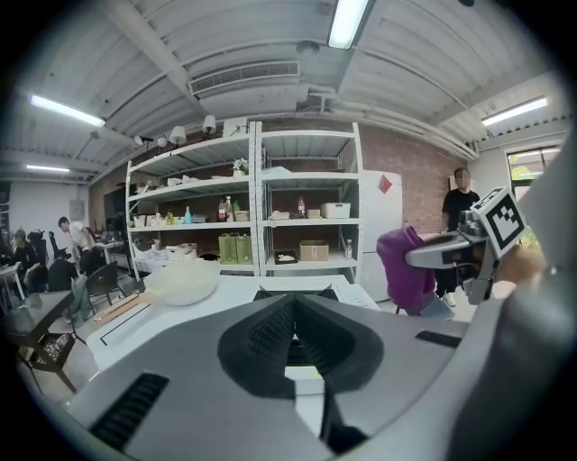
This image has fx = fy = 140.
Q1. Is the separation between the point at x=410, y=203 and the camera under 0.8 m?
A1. No

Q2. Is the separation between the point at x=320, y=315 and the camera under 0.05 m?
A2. No

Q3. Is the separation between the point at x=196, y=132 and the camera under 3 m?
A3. Yes

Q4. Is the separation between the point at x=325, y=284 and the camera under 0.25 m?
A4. No

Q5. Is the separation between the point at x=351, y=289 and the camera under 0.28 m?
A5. No

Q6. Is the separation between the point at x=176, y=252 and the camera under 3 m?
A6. Yes

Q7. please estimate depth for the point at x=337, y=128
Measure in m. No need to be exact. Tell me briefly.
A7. I'd estimate 1.7 m.

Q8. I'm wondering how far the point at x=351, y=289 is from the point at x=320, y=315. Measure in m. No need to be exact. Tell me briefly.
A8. I get 0.3 m.

